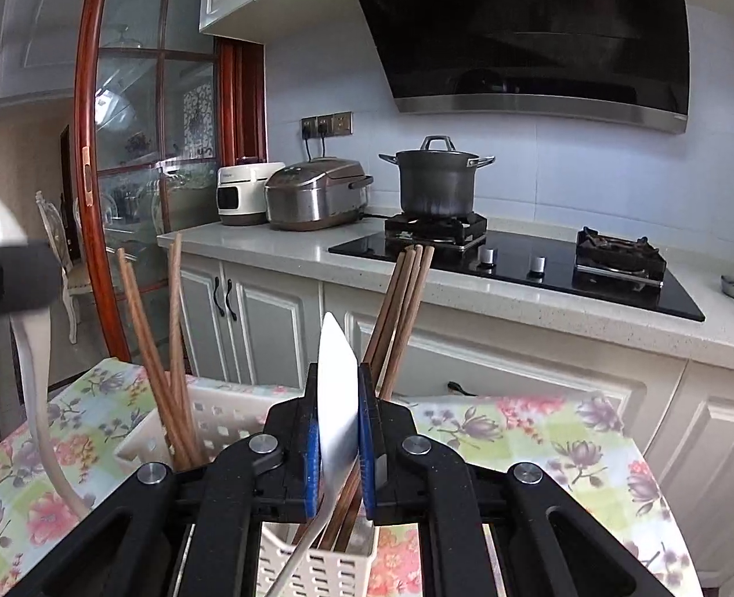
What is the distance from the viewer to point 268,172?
3.873 feet

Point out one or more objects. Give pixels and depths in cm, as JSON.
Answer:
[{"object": "slotted caddy", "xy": [319, 567], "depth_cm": 16.0}]

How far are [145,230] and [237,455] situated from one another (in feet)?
4.931

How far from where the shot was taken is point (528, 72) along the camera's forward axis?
0.746 m

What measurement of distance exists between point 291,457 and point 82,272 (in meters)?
2.821

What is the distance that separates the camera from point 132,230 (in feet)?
3.933

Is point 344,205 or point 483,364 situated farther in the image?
point 344,205

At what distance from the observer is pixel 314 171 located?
1.009 m

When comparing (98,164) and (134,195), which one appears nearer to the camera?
(98,164)

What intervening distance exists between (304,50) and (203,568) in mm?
1631

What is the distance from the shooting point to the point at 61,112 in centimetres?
308.6

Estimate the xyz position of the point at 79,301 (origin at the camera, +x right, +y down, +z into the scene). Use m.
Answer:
(-2.098, 0.041, 2.012)

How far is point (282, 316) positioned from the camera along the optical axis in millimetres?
898

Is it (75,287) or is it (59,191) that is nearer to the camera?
(75,287)

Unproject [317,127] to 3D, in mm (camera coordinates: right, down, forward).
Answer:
(-191, -693, 1329)

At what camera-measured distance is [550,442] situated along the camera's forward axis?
14.11 inches

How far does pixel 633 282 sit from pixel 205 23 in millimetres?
1638

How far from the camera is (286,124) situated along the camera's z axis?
4.651 feet
